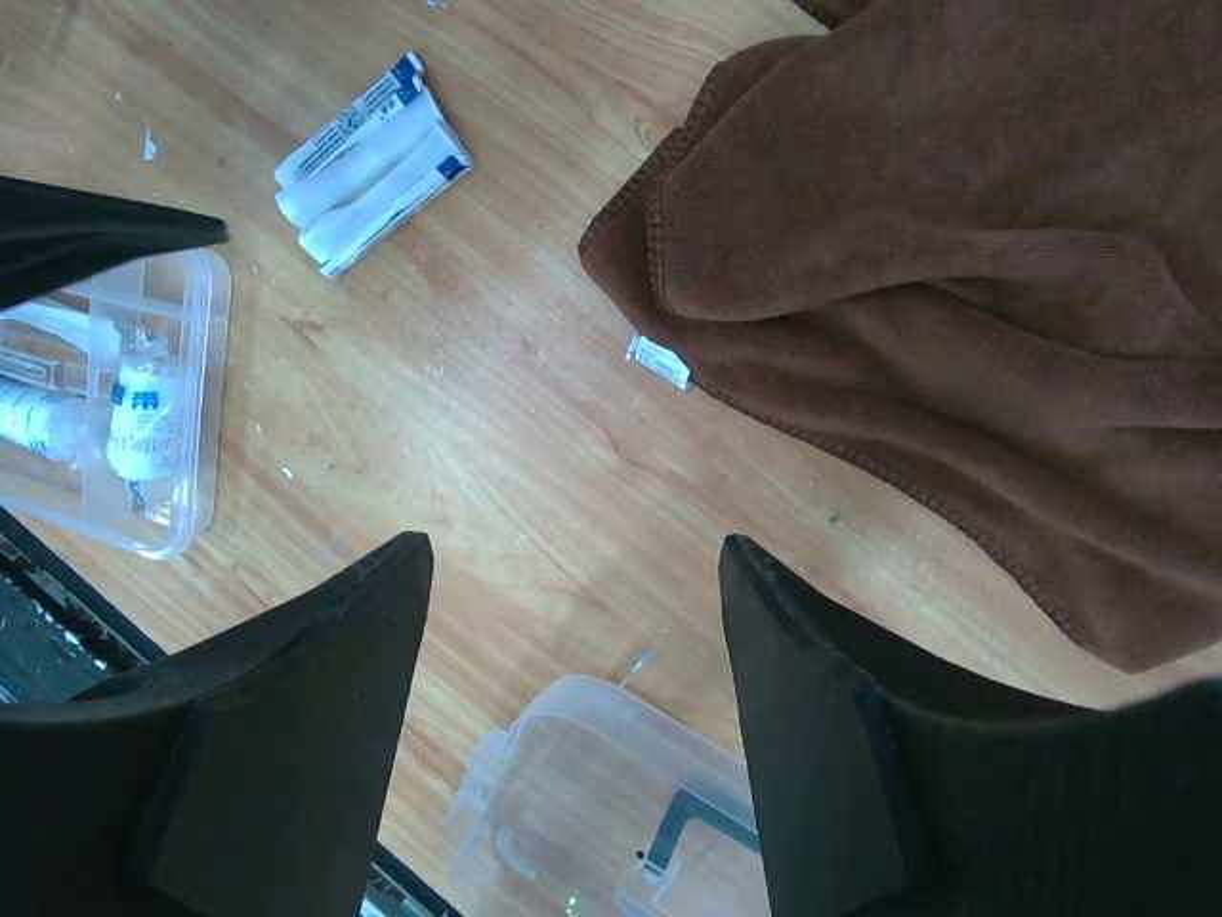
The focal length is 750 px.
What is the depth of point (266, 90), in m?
0.328
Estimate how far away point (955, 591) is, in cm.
28.5
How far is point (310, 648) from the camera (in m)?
0.090
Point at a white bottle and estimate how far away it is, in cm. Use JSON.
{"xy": [44, 421], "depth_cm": 35.8}
